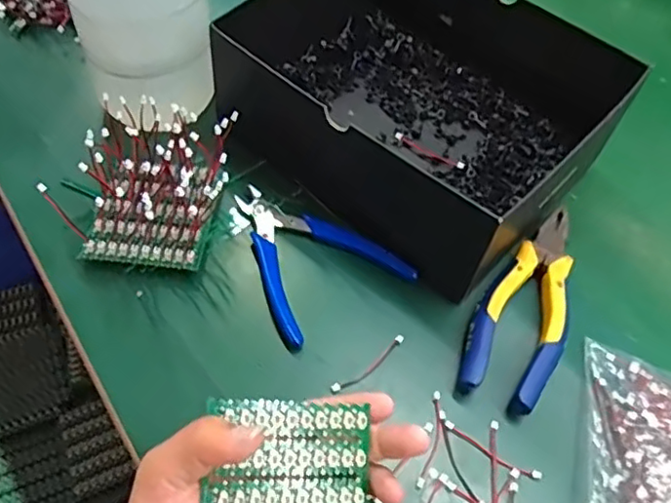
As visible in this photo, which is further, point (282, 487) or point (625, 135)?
point (625, 135)

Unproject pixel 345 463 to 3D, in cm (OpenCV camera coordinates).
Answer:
(0.5, 10.2, 30.5)

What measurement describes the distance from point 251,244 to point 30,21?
314 mm

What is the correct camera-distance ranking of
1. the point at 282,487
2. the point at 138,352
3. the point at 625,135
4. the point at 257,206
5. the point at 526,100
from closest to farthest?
the point at 282,487
the point at 138,352
the point at 257,206
the point at 526,100
the point at 625,135

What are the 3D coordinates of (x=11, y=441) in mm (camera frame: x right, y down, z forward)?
(-302, 176, 572)

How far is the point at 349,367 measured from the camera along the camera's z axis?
0.391 meters

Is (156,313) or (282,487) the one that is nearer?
(282,487)

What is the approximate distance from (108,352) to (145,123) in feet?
0.505

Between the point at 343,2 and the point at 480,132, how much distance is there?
0.160 m

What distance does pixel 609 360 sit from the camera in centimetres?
39.9

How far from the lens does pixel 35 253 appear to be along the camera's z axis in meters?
0.416

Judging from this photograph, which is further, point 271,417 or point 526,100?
point 526,100

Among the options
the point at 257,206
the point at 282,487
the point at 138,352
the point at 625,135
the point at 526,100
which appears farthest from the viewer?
the point at 625,135

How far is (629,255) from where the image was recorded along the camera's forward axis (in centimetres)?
90.1

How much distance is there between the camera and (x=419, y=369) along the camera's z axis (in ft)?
1.282

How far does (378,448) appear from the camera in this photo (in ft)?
1.021

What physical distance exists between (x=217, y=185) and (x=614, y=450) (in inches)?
10.96

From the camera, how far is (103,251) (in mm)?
406

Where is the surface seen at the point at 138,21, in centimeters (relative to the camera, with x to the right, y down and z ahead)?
(-13.0, -15.1, 41.0)

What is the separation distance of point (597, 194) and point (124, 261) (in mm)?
687

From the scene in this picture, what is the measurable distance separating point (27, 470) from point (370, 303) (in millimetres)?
374

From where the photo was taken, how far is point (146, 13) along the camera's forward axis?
0.411 metres

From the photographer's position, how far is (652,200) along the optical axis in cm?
86.3
